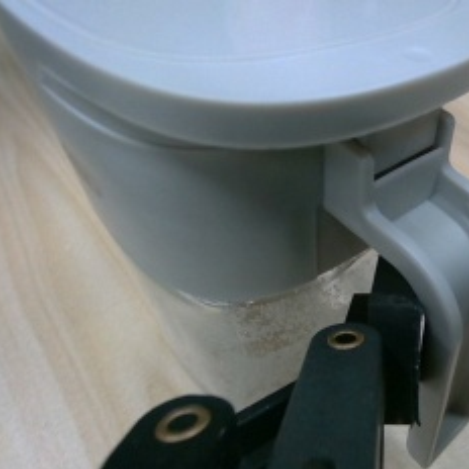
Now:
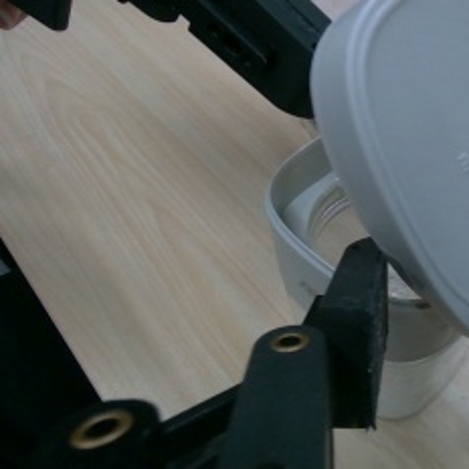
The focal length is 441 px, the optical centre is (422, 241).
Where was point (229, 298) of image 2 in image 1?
[81, 253]
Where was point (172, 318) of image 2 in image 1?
out of view
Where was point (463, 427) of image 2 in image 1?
hidden
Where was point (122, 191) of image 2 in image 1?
out of view
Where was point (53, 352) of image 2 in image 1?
out of view
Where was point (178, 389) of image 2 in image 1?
out of view
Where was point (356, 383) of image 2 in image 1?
on the gripper
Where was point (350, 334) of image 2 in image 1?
on the gripper
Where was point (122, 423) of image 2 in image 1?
on the gripper
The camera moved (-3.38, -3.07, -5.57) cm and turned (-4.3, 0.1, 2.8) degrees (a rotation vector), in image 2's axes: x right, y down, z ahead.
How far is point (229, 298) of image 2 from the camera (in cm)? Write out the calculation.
Same point in image 1: (81, 253)
Lens distortion: small
Without the rotation = (81, 253) rotated by (4.3, -0.1, -2.8) degrees = (80, 237)
Disparity in x = 80 - 229 = -149 px
Pixels from centre = 80 - 422 = -342 px
Depth = (focal length * move right - pixels from centre * move ahead) / disparity = (441 * (-3.38) - (-342) * (-5.57)) / (-149) = (-1490.58 - 1904.94) / (-149) = -3395.52 / (-149) = 22.8 cm
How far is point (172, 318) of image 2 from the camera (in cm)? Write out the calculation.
Same point in image 1: out of view, so can't triangulate
Estimated depth ~ 21.5 cm
